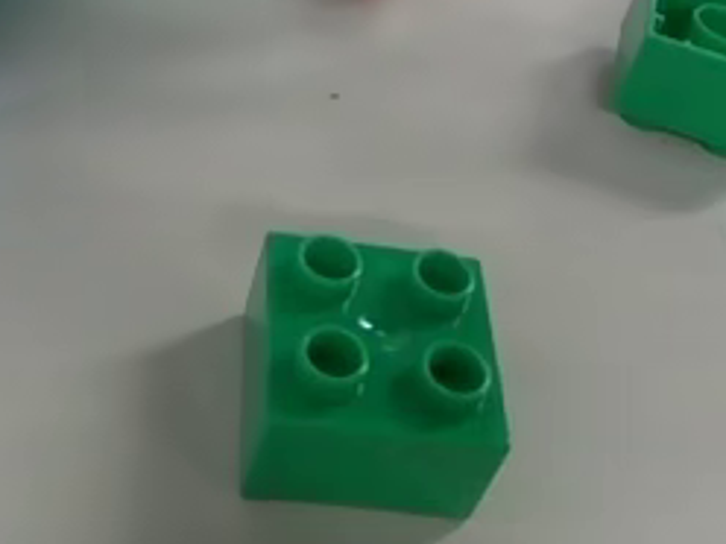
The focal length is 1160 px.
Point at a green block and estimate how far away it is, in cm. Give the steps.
Location: (370, 358)
Endpoints: (366, 506), (390, 250)
Apparent size = √((390 - 366)² + (506 - 250)²) = 257 px
Physical size ≈ 3.6 cm
Depth = focal length · physical size / apparent size = 1160 · 3.6 / 257 = 16.2 cm
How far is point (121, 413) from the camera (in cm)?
16.5
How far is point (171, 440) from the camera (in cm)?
16.3
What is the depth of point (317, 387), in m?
0.146
